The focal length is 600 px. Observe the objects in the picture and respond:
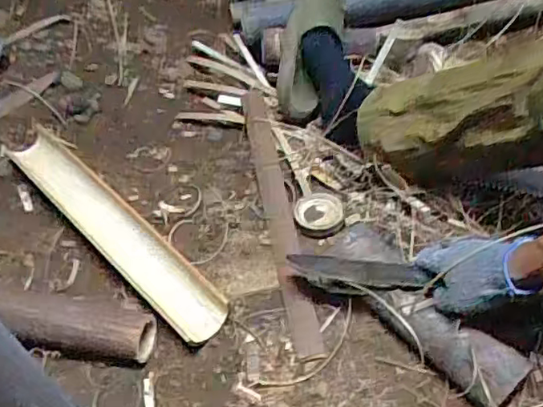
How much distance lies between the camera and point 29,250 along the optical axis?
0.911 metres

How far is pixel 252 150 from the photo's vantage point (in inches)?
37.87

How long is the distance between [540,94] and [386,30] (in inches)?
18.06

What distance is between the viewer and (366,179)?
870 millimetres

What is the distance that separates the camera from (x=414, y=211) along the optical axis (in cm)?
83.2

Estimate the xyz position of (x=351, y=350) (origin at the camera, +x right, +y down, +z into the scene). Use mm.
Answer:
(100, 183, 747)

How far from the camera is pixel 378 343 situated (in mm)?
748

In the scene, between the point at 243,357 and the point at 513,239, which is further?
the point at 243,357

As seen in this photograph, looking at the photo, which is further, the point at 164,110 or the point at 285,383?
the point at 164,110

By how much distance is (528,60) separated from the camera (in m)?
0.662

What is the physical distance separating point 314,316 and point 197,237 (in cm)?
21.1

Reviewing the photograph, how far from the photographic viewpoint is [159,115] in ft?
3.495

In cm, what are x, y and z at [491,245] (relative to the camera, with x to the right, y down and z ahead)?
(24.0, 4.6, 65.8)

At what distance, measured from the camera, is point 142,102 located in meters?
1.092

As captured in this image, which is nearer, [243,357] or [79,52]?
[243,357]

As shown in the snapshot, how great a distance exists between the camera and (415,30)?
1036 millimetres

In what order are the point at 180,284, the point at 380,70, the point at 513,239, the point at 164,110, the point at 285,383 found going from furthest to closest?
the point at 164,110 → the point at 380,70 → the point at 180,284 → the point at 285,383 → the point at 513,239

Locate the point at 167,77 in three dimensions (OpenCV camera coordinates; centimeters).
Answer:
(-19.2, -23.3, 110.7)

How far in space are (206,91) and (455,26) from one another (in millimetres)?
455

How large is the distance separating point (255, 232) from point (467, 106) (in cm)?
34.1

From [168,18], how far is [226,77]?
0.261 m

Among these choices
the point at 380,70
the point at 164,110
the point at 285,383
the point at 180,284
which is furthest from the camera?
the point at 164,110

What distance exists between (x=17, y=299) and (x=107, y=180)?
0.786 ft
